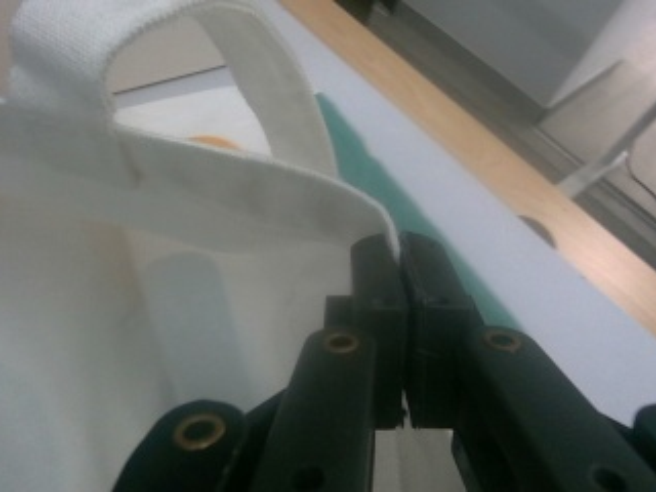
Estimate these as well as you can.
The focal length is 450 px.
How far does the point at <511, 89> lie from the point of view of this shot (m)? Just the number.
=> 1.589
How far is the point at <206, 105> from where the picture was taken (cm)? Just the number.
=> 36.3
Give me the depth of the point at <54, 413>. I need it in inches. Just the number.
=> 8.6
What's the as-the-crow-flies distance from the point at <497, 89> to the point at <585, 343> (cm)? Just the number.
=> 153.8
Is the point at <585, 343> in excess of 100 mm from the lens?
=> yes
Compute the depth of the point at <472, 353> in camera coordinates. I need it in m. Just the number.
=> 0.068
